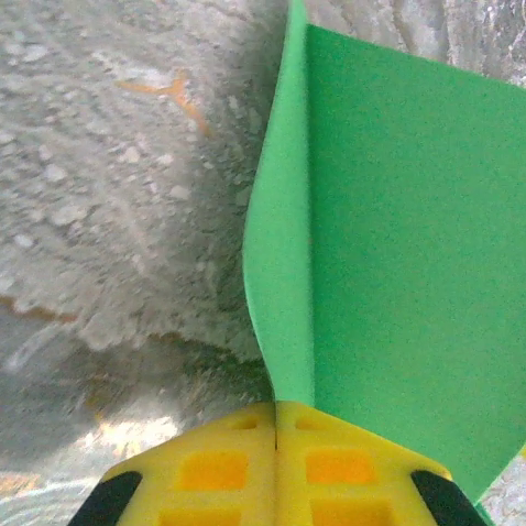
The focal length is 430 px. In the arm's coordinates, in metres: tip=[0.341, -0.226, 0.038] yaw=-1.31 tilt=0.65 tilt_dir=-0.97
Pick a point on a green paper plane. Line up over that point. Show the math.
Green paper plane: at (438, 252)
Going straight down, the gripper lands at: (223, 385)
Offset right in the image ≈ 0.026 m
Offset up in the image ≈ 0.039 m
Image right, in the arm's axes = (cos(yaw), sin(yaw)) = (cos(-1.31), sin(-1.31)) = (0.258, -0.966)
Image up, in the arm's axes = (-sin(yaw), cos(yaw)) = (0.966, 0.258)
Move = offset right × image right + offset up × image up = 0.026 × (0.258, -0.966) + 0.039 × (0.966, 0.258) = (0.044, -0.015) m
Target = tip + move = (0.341, -0.226) + (0.044, -0.015) = (0.385, -0.241) m
Length of the move = √(0.044² + (-0.015)²) = 0.046 m
Already lined up (within 0.02 m)? 0.046 ≥ 0.02, so no
